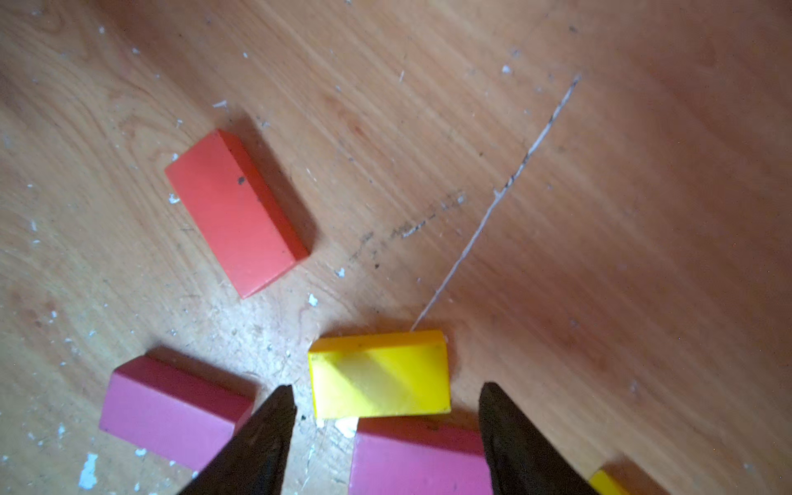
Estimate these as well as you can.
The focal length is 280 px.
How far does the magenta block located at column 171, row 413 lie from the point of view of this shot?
4.9 in
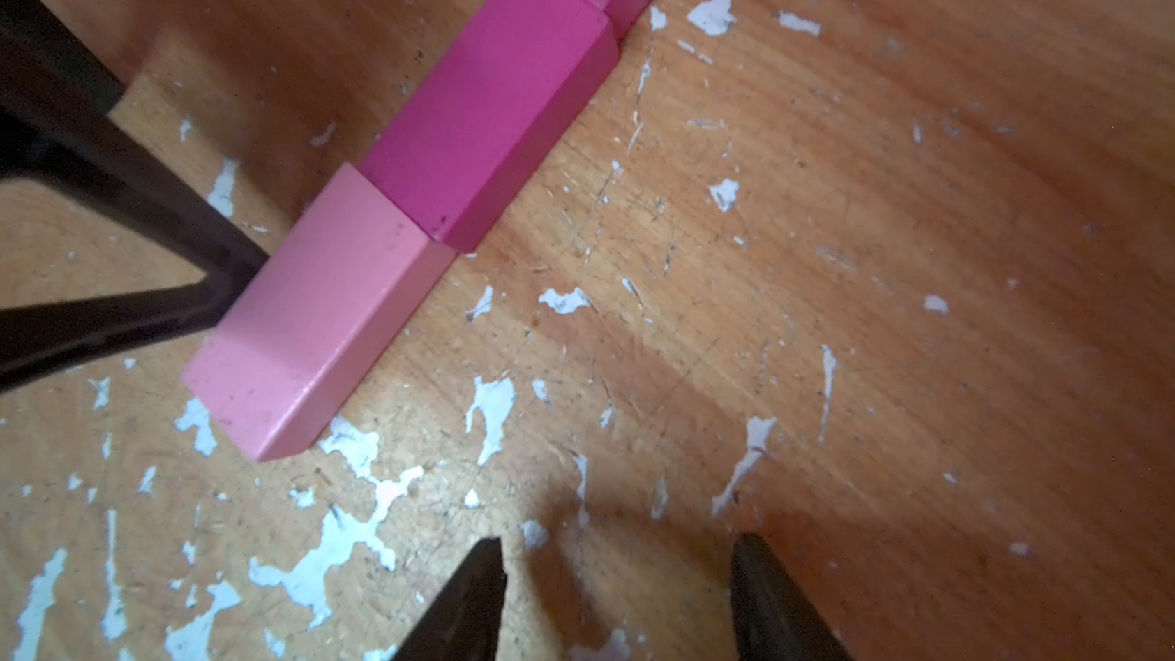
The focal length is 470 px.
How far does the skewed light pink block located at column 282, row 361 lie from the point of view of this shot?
4.3 in
